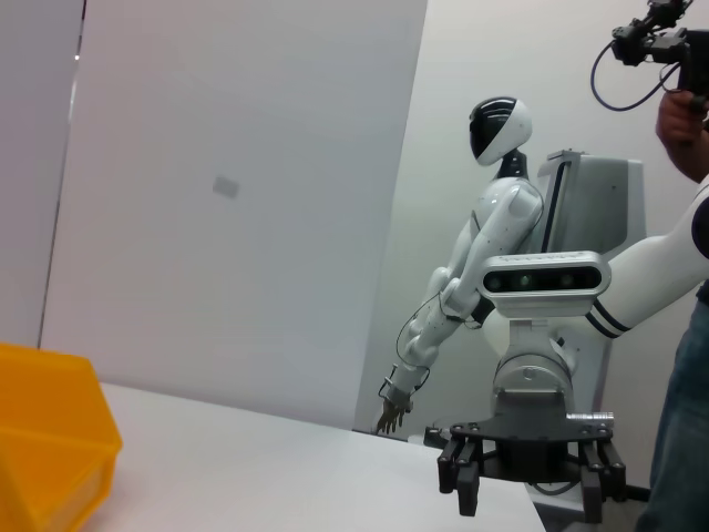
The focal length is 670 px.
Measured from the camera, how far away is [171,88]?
0.816 metres

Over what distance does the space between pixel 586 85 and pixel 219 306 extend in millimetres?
2253

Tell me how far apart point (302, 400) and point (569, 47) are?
2.263m

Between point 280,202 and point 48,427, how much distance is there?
1.340ft

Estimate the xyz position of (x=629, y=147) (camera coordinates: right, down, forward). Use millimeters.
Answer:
(1110, -477, 2677)

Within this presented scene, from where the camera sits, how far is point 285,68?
2.672 ft

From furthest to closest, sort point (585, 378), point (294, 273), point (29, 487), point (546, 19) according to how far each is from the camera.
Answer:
1. point (546, 19)
2. point (585, 378)
3. point (294, 273)
4. point (29, 487)

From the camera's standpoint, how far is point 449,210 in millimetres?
2720

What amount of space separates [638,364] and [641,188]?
118.8 centimetres

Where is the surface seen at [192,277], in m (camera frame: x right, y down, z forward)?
(-0.191, 0.011, 0.835)

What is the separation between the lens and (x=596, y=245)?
197.5 centimetres

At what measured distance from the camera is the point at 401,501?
2.089ft

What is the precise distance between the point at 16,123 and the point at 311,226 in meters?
0.344

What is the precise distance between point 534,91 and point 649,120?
1.522 feet

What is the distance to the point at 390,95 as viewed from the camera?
0.820m

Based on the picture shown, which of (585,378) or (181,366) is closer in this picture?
(181,366)

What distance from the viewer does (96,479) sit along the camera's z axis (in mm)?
471

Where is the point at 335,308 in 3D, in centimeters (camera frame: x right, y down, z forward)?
(-1.5, 4.9, 83.7)

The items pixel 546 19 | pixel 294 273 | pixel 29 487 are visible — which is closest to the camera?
pixel 29 487

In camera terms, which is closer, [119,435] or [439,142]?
[119,435]

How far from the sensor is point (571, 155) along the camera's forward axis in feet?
6.507

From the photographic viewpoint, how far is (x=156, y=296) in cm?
83.8

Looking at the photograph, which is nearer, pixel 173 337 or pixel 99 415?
pixel 99 415
